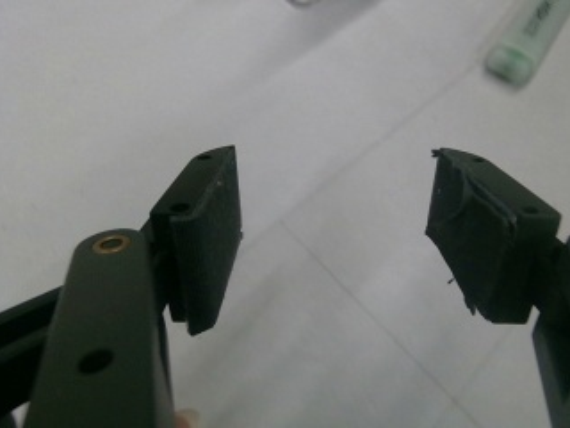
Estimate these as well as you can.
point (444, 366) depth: 138 mm
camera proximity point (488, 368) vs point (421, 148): point (488, 368)
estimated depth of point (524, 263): 78 mm
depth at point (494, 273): 82 mm
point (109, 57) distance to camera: 199 mm
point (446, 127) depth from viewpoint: 184 mm
